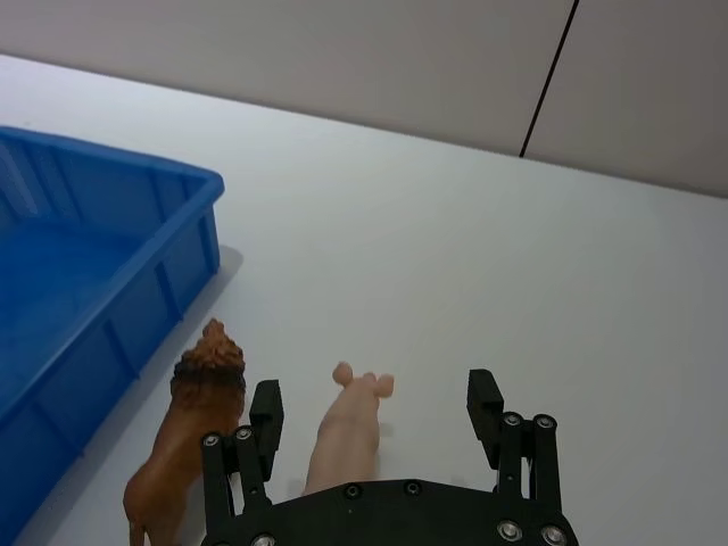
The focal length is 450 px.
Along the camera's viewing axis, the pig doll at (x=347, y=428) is 197 millimeters out.
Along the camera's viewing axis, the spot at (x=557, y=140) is 484 millimeters out.
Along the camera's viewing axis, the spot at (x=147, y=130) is 468 millimeters out.
